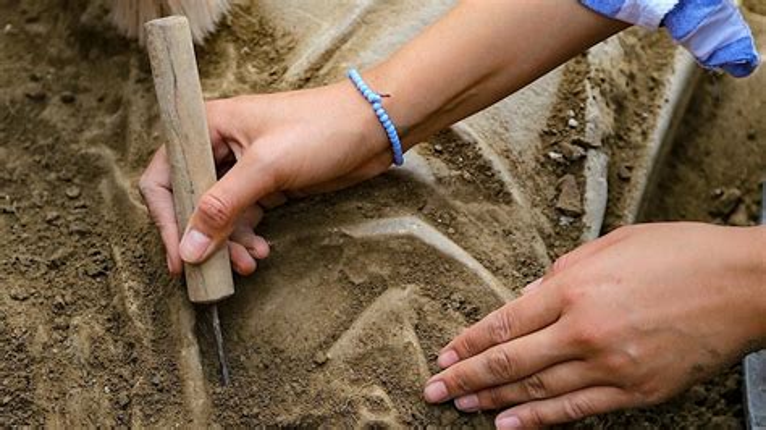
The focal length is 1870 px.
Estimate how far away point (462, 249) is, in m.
0.953
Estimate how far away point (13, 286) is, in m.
0.940
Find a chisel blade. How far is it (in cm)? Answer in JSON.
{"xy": [220, 345], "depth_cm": 91.0}
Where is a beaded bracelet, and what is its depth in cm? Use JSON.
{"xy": [378, 113], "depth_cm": 92.0}
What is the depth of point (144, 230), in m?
0.956
